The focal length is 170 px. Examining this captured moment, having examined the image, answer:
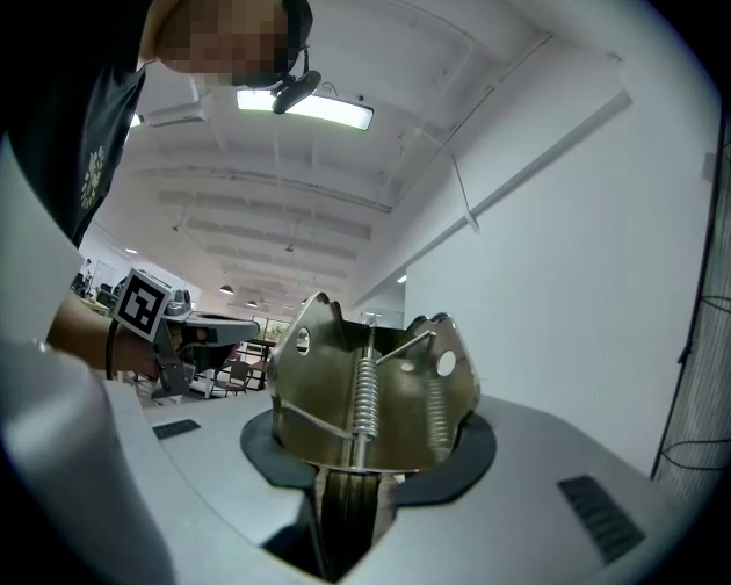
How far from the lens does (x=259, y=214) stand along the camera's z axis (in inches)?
129.30

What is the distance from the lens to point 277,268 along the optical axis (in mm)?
5384

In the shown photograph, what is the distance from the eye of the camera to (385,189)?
230.0cm

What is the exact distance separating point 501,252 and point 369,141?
6.855 feet

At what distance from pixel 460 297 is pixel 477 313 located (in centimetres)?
20.9

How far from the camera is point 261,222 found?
3.98 metres

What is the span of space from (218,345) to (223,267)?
22.815 ft

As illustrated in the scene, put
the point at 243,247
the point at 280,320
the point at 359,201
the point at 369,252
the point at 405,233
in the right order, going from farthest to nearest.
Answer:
the point at 280,320 > the point at 243,247 > the point at 369,252 > the point at 359,201 > the point at 405,233

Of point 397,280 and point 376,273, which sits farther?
point 376,273

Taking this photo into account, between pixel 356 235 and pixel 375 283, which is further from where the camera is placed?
pixel 356 235

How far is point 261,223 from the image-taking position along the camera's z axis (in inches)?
158.72

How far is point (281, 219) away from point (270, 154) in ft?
5.27

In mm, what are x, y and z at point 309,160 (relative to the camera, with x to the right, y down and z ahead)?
(-858, -1974, 2175)

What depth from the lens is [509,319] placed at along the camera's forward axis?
30.13 inches

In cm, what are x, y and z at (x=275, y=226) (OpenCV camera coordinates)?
(-238.5, -172.3, 415.4)

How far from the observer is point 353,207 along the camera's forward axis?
3.25 metres

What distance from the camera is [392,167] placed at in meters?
2.17
